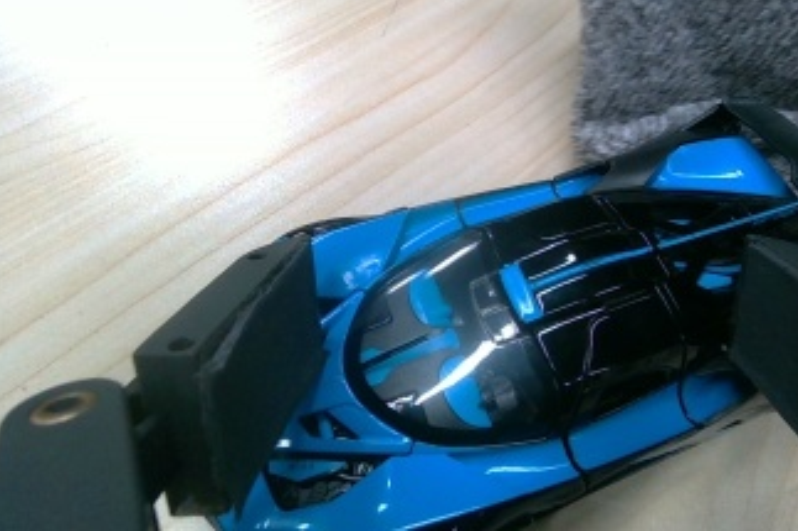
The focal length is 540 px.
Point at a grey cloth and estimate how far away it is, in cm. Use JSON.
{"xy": [727, 18], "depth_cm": 15.7}
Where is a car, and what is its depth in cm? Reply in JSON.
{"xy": [527, 302], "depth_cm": 9.4}
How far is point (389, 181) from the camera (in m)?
0.152
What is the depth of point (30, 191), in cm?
13.8
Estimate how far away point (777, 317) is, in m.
0.079
